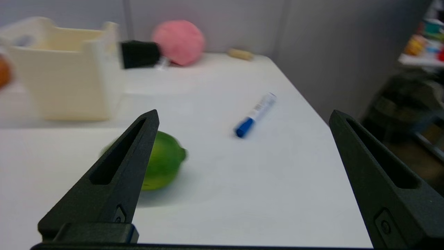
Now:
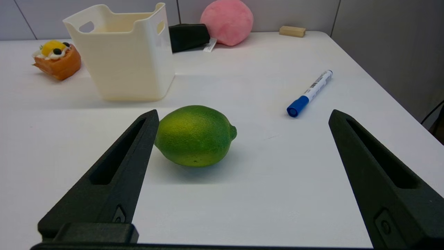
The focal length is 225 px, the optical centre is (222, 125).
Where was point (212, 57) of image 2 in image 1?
[163, 76]
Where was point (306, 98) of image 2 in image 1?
[251, 119]
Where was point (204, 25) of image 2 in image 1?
[155, 43]
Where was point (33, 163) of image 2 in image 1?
out of view
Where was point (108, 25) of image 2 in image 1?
[50, 40]
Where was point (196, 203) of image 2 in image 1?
[146, 227]
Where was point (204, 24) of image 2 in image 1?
[155, 42]
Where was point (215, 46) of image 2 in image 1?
[166, 65]
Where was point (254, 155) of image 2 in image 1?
[203, 175]
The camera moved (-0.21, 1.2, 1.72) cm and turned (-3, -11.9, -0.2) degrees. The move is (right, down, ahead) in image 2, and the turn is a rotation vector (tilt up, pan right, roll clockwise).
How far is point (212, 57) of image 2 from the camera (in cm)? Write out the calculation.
In image 1: (163, 76)
Lens distortion: small
Corrected for the turn = (163, 76) rotated by (3, 11.9, 0.2) degrees = (211, 65)
Parallax in y = 65 - 57 = 8 px, too small to triangulate
Depth: about 48.0 cm
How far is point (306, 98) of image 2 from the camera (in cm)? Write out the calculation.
In image 1: (251, 119)
Lens distortion: small
Corrected for the turn = (251, 119) rotated by (3, 11.9, 0.2) degrees = (301, 107)
Parallax in y = 107 - 98 = 9 px, too small to triangulate
Depth: about 31.7 cm
